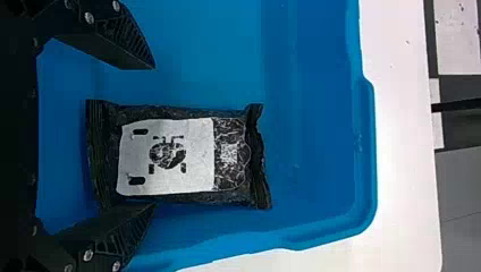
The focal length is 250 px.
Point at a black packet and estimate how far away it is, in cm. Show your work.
Position in the image: (138, 135)
Endpoints: (87, 154), (263, 155)
Size in pixels = sqrt((263 - 87)^2 + (155 - 154)^2) = 176 px
True size ≈ 13.1 cm
Depth = focal length * true size / size in pixels = 250 * 13.1 / 176 = 18.6 cm
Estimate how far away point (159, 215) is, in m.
0.190
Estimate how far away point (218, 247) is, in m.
0.155
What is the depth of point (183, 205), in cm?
20.6
